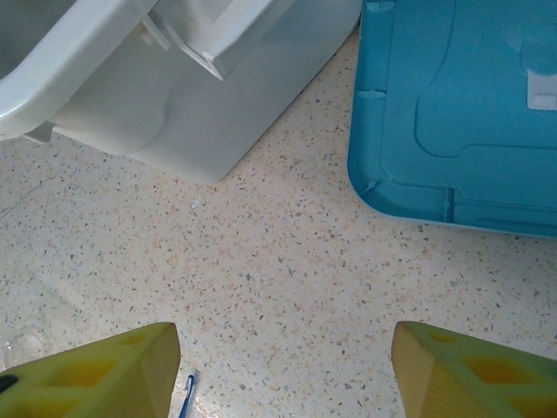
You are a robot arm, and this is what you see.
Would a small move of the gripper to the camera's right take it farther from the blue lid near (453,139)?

no

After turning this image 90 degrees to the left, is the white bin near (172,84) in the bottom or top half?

bottom

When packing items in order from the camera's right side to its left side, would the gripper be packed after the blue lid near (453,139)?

yes

